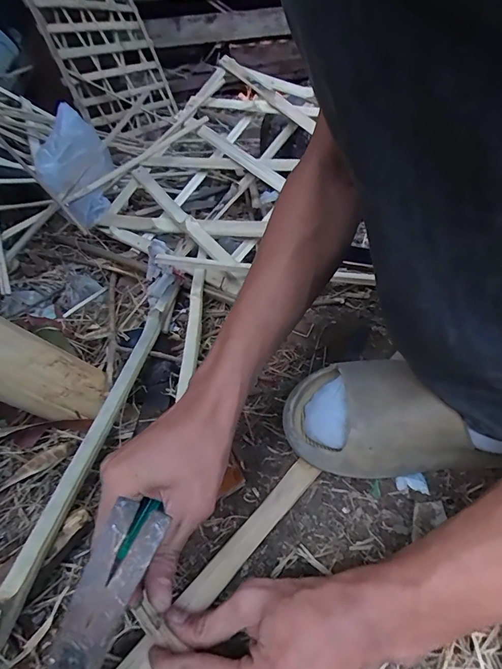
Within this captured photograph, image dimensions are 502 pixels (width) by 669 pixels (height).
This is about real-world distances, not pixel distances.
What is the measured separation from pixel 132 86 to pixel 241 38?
0.826 metres

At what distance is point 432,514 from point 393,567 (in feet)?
0.436

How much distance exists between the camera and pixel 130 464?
0.847 ft

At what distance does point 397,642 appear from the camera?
0.768 ft

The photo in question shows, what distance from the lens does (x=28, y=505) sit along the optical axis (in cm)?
36.6

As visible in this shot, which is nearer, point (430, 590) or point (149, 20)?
point (430, 590)

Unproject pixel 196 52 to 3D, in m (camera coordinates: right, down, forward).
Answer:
(-0.261, -1.349, 1.925)

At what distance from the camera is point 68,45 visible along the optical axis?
1062 millimetres

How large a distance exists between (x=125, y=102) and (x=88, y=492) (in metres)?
1.286

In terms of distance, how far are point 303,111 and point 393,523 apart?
2.494 ft

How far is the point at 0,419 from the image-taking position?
18.79 inches

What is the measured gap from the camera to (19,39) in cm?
154.6

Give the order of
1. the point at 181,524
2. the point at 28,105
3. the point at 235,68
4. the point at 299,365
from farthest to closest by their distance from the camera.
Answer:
the point at 28,105
the point at 235,68
the point at 299,365
the point at 181,524

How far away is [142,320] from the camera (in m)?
0.630

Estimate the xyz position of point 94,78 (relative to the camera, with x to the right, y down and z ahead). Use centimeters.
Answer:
(-45.4, -74.2, 116.8)

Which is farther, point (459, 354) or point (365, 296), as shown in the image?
point (365, 296)

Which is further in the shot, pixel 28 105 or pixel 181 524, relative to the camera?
pixel 28 105

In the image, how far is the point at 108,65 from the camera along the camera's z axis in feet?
4.012

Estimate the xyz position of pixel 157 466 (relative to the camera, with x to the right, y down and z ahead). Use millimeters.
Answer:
(-60, 85, 261)

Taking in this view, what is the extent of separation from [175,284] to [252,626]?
0.498 m

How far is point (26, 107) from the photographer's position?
100.8 centimetres

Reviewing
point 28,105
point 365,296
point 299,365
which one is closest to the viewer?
point 299,365

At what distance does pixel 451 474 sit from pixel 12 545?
38.8 cm
